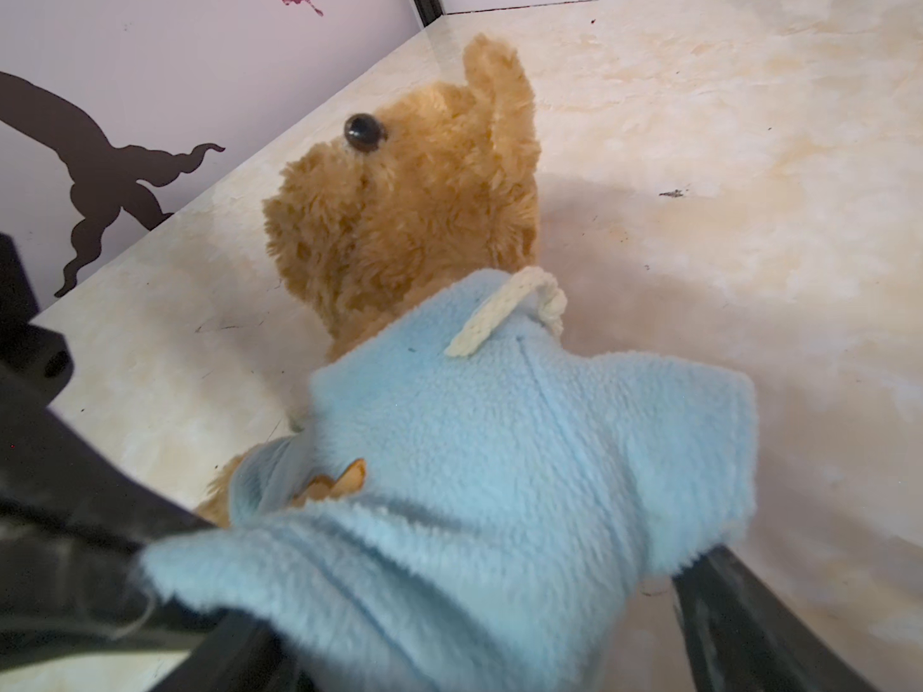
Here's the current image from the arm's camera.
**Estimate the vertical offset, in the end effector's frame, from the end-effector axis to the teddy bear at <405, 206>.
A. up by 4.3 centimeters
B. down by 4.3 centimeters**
A.

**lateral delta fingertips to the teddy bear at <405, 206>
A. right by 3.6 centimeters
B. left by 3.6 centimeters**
B.

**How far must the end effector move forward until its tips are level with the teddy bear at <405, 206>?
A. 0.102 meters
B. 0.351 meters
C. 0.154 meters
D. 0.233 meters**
A.

